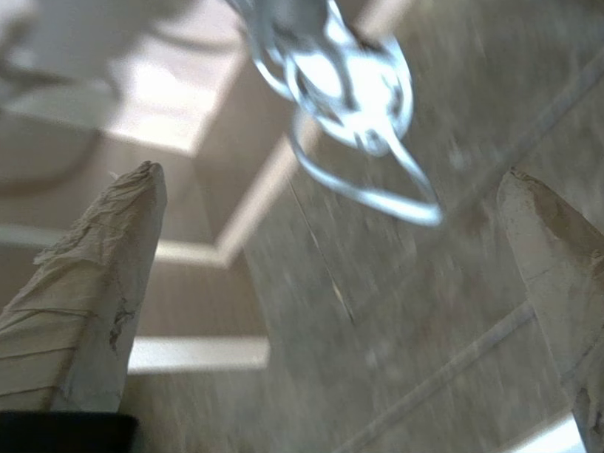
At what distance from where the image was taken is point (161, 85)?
0.408 m

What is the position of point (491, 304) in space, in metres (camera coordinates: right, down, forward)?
(0.126, 0.051, 0.320)

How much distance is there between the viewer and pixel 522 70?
1.056ft

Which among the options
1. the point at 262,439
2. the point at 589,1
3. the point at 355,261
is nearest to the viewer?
the point at 589,1

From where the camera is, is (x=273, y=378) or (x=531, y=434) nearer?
(x=531, y=434)

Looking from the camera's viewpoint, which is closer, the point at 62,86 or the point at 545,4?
the point at 545,4

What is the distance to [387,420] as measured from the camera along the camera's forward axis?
1.254 ft

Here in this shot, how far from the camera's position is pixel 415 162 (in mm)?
392

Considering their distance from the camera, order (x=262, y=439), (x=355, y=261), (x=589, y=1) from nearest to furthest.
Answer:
(x=589, y=1), (x=355, y=261), (x=262, y=439)

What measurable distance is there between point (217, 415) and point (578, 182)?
0.511 metres

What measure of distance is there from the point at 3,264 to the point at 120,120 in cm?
16.6

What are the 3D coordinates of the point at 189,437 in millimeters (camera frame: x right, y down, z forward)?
(-160, 300, 680)

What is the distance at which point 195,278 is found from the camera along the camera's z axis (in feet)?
1.284

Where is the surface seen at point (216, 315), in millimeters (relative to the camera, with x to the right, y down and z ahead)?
(-68, 70, 379)

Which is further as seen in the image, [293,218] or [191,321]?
[293,218]

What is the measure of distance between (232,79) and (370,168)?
0.146 metres

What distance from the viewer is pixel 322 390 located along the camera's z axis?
451 mm

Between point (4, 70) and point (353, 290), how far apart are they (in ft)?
1.099

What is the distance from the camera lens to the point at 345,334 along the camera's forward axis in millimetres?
435

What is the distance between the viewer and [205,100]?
431 mm

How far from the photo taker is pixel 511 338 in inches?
12.07

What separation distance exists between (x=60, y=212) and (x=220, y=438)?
1.263 ft

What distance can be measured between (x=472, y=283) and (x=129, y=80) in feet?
1.039
